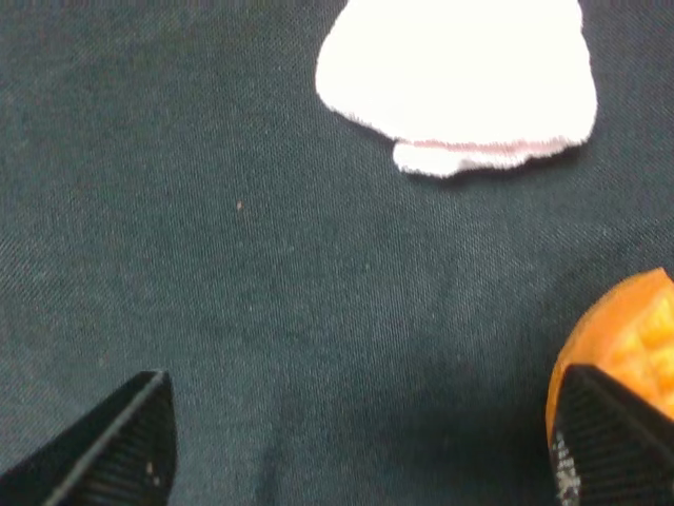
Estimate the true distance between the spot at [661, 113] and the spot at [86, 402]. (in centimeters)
~29.9 cm

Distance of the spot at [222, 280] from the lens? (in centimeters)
~29.9 cm

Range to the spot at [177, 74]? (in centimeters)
~29.4 cm

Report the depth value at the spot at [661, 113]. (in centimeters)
~30.1 cm

